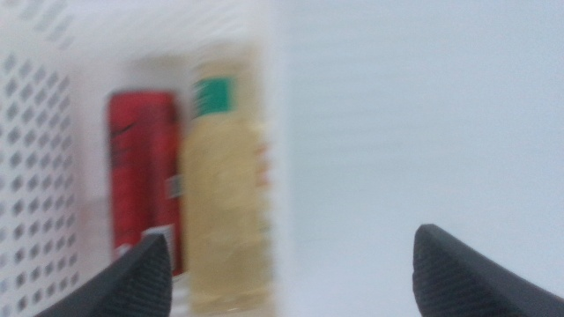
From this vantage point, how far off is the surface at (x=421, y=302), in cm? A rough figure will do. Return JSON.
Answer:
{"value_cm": 12}
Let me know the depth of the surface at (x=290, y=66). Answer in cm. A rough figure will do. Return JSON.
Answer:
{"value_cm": 37}
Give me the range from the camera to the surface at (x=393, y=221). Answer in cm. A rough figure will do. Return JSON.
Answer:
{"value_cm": 35}
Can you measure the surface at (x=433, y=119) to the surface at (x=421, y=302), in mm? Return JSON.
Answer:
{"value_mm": 274}
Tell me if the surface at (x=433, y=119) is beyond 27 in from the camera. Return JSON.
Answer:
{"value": false}
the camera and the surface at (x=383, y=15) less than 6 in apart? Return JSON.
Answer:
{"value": false}
